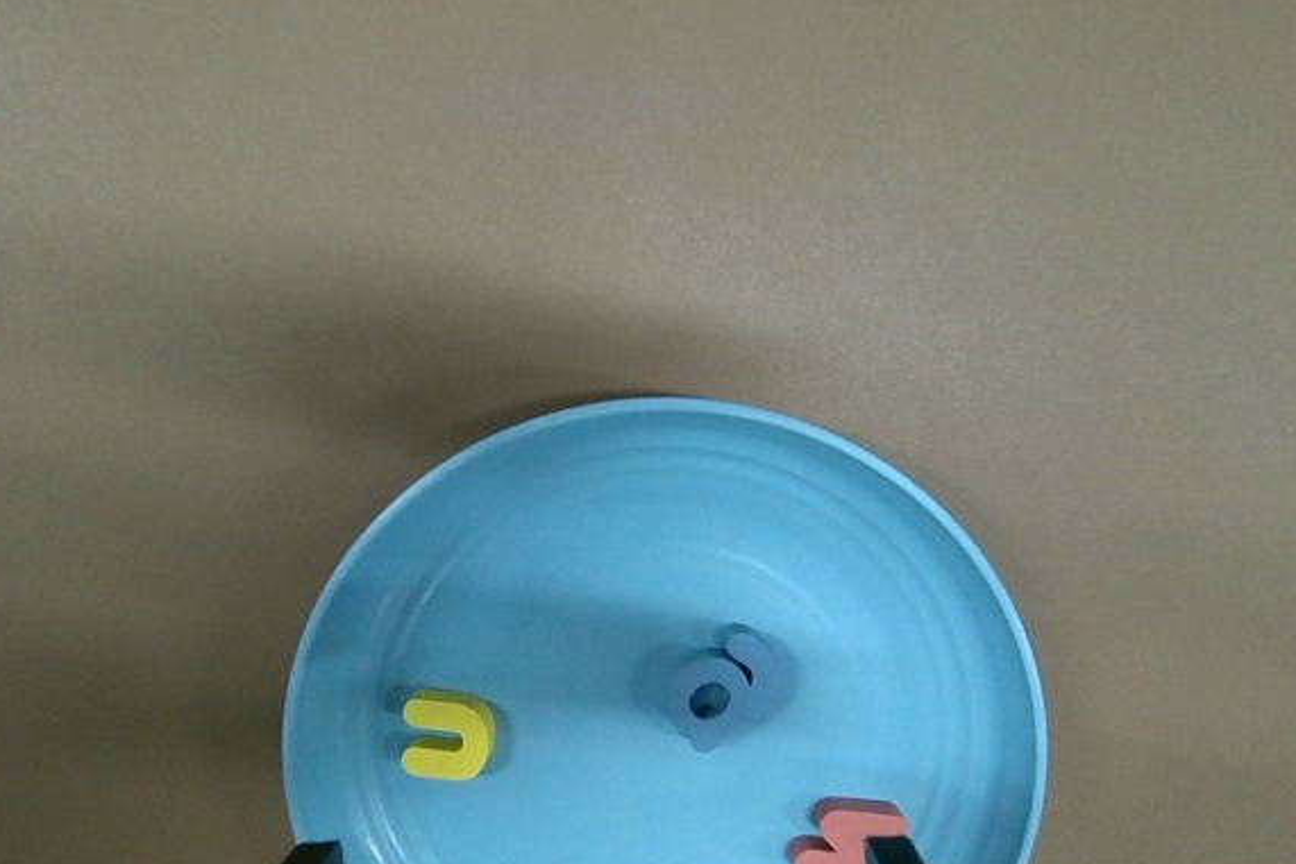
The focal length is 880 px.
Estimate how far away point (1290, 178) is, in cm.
22.0
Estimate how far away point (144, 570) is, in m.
0.242
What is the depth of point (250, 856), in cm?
26.0
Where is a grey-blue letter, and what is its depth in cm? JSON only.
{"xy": [722, 688], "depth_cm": 24.0}
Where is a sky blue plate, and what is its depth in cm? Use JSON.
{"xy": [661, 506], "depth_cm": 22.9}
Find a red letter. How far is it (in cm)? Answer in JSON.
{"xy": [847, 846], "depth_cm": 24.7}
